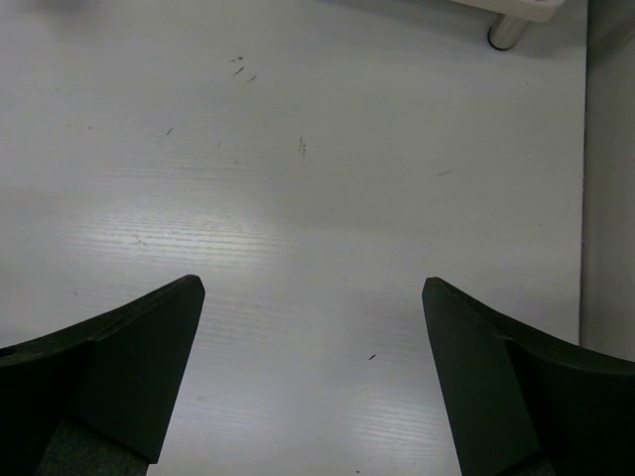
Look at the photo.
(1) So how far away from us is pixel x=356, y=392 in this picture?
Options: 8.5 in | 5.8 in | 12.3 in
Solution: 12.3 in
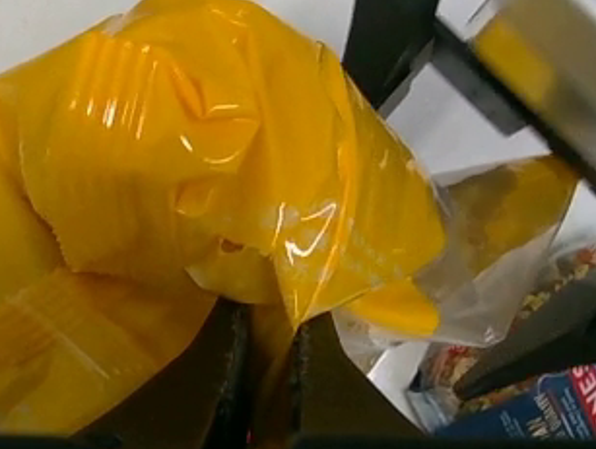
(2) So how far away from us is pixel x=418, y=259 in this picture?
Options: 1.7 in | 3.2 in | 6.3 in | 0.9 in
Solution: 6.3 in
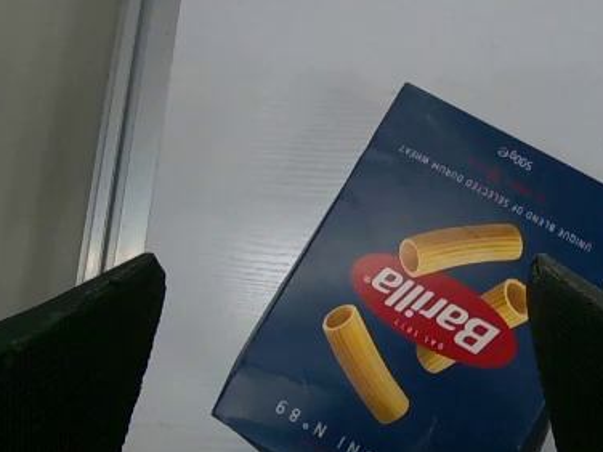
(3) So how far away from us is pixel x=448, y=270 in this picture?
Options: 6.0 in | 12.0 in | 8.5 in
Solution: 12.0 in
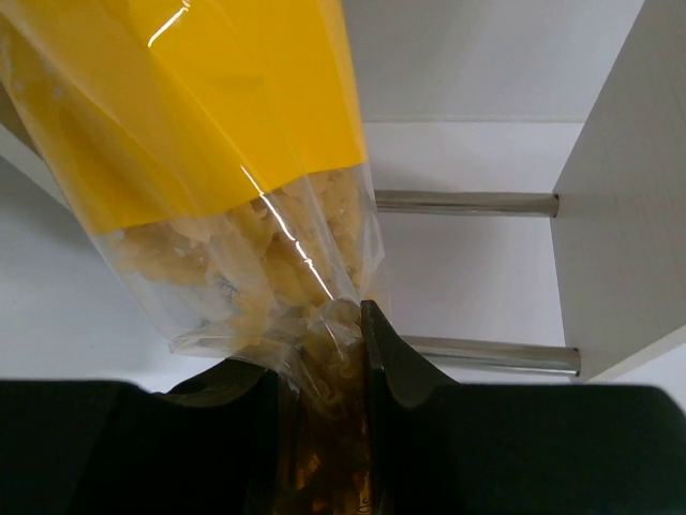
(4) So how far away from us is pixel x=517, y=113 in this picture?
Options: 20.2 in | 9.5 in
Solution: 20.2 in
